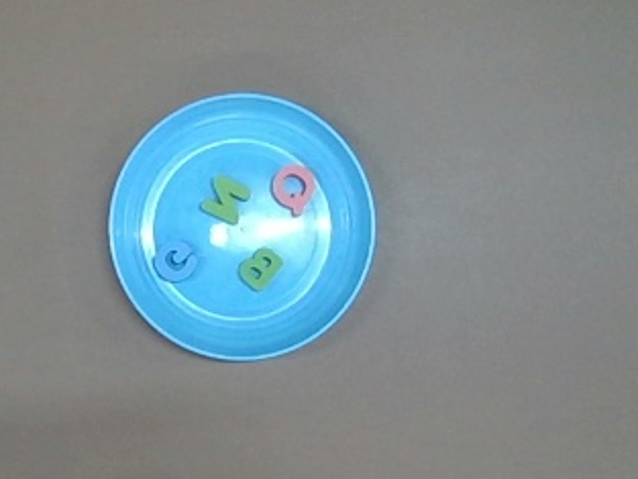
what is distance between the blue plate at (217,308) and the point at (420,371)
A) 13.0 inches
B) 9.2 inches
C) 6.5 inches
C)
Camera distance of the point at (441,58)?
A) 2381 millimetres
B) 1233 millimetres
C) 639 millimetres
C)
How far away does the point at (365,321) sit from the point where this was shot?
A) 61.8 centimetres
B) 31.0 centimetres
A)
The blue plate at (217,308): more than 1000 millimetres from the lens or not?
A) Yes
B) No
B)
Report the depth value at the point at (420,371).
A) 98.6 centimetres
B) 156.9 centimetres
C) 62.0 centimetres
C)
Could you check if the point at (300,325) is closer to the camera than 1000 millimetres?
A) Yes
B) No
A)
